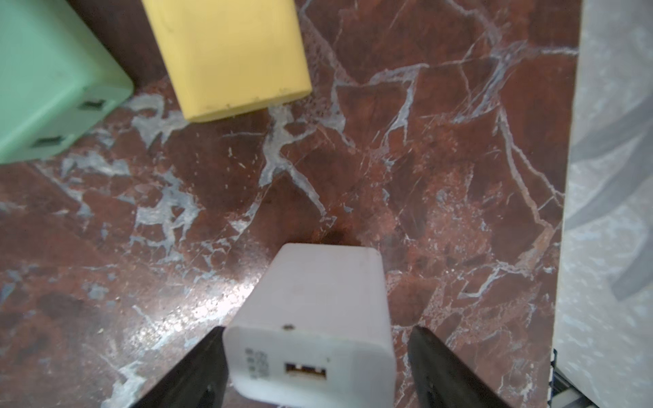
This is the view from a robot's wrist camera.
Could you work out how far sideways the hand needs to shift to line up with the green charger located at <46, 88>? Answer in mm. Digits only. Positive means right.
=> -73
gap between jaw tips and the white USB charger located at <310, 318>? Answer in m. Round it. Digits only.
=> 0.03
